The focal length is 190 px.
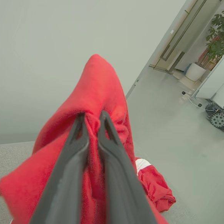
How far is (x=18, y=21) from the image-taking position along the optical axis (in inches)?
17.87

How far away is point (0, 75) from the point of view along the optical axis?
519mm

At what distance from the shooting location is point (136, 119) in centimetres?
194.3

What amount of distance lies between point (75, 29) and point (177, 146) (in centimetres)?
163.9

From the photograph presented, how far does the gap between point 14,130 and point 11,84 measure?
21.3cm

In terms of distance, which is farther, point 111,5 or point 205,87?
point 205,87

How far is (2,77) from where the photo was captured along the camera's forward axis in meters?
0.527

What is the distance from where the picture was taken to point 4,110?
605 millimetres

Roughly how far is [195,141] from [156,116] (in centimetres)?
48.7

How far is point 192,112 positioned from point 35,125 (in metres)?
2.712

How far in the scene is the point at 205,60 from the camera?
402.8cm

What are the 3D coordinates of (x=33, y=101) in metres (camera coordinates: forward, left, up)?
(0.646, 0.281, 0.038)

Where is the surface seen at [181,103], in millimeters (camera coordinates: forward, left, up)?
(3062, -1066, 133)

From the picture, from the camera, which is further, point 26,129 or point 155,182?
point 26,129

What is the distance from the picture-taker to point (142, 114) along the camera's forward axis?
2096 mm

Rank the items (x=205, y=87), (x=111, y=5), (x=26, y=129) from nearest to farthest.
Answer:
(x=111, y=5) < (x=26, y=129) < (x=205, y=87)

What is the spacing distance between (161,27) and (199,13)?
138.68 inches

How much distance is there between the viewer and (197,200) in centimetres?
141.1

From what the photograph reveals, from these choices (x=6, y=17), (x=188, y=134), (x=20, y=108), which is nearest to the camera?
(x=6, y=17)

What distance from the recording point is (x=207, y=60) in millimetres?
4010

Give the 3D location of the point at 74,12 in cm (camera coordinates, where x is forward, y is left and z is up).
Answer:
(51.8, 10.7, 28.7)

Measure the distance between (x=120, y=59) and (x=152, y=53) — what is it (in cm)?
15.3

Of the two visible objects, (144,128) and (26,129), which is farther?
(144,128)
